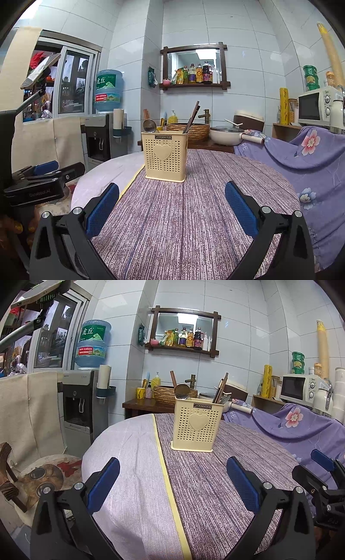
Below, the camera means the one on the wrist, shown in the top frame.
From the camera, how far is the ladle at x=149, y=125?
426 mm
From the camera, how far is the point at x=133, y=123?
1214 mm
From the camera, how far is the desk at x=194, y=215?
254 mm
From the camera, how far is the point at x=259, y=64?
1034 mm
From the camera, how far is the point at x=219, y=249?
156 mm
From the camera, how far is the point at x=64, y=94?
892 mm
